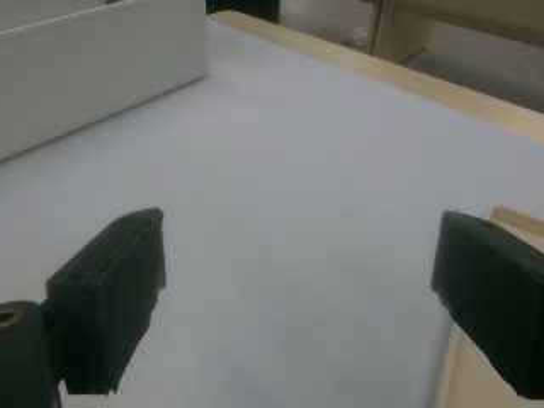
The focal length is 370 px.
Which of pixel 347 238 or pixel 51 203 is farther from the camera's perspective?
pixel 51 203

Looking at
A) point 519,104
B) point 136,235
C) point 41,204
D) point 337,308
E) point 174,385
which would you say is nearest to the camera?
point 136,235

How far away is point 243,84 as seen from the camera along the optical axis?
0.396m

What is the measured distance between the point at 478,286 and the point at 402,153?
0.803ft

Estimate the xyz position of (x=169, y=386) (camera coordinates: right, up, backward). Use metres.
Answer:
(-0.050, -0.089, -0.178)

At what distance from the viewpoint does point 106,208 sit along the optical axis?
26.4cm

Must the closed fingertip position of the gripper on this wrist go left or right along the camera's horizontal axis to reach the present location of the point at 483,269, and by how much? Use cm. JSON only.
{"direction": "right", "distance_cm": 3.9}

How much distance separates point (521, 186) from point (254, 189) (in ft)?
0.663

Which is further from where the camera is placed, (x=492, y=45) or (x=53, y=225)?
(x=492, y=45)

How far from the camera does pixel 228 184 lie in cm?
28.2

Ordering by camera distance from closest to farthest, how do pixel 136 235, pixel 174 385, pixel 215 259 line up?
1. pixel 136 235
2. pixel 174 385
3. pixel 215 259

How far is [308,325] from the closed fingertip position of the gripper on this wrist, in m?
0.107

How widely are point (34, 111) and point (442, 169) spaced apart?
33.0 cm

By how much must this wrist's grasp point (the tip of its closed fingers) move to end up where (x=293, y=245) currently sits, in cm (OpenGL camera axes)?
(0.7, -1.9, -12.8)

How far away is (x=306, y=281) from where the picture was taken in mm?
222

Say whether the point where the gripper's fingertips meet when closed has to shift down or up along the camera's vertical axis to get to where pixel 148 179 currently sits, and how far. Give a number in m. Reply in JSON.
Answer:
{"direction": "up", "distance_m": 0.028}

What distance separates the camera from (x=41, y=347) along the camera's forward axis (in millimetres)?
53

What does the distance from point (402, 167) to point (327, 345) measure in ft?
0.542

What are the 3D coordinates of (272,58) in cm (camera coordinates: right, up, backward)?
(0.1, 17.3, -43.9)

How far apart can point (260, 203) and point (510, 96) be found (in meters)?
1.899

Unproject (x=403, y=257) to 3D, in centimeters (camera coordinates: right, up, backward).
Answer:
(8.3, -3.4, -23.4)

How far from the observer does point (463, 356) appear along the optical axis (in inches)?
7.41

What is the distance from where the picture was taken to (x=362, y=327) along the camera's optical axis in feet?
0.658

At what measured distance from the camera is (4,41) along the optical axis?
25.3 centimetres

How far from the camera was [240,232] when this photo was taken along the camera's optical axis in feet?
0.817

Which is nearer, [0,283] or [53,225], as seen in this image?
[0,283]

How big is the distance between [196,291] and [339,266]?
88mm
